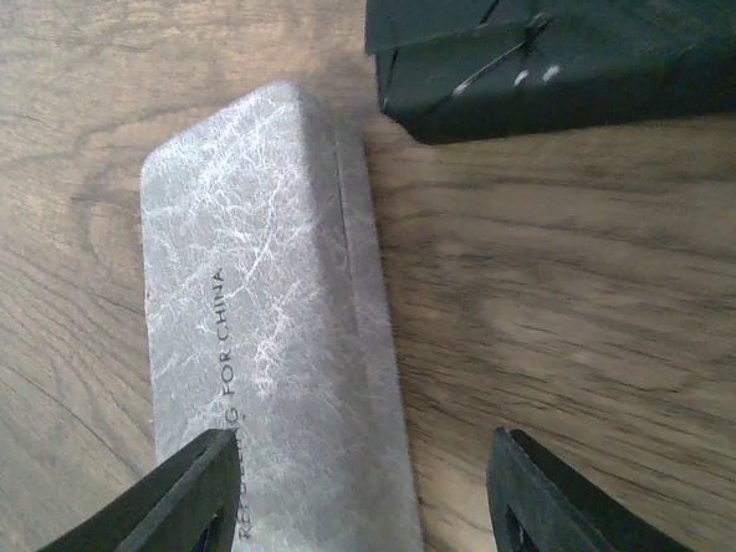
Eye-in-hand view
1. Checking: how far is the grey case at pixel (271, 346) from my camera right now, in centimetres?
11.4 centimetres
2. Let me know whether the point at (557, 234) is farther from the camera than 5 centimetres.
Yes
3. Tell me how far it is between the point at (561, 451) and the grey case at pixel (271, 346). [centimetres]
7.1 centimetres
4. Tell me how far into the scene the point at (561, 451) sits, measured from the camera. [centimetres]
11.1 centimetres
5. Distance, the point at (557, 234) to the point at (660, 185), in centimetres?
2.3 centimetres
